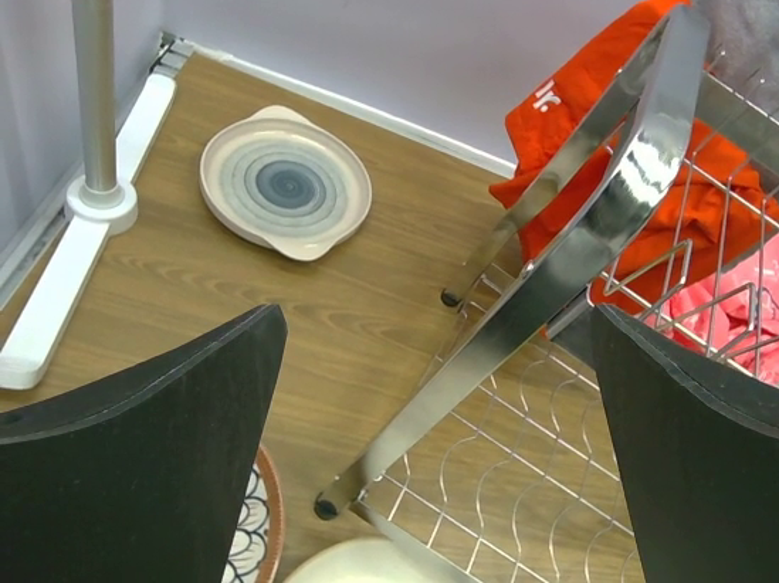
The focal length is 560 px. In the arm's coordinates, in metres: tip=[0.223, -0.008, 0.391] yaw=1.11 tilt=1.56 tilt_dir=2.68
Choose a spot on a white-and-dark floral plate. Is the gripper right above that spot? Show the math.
White-and-dark floral plate: at (257, 546)
Where the gripper would land: (250, 558)
Gap right in the image: about 0.004 m
Gap up in the image: about 0.008 m
Image right, in the arm's axes = (cos(yaw), sin(yaw)) = (cos(1.11), sin(1.11)) = (0.445, 0.896)
Image up, in the arm's axes = (-sin(yaw), cos(yaw)) = (-0.896, 0.445)
Move = gap right * image right + gap up * image up = 0.004 * (0.445, 0.896) + 0.008 * (-0.896, 0.445) = (-0.005, 0.007) m
Target = tip + move = (0.223, -0.008) + (-0.005, 0.007) = (0.218, -0.001) m
Distance to move = sqrt((-0.005)^2 + 0.007^2) = 0.009 m
Lined up (within 0.02 m)? 0.009 < 0.02, so yes
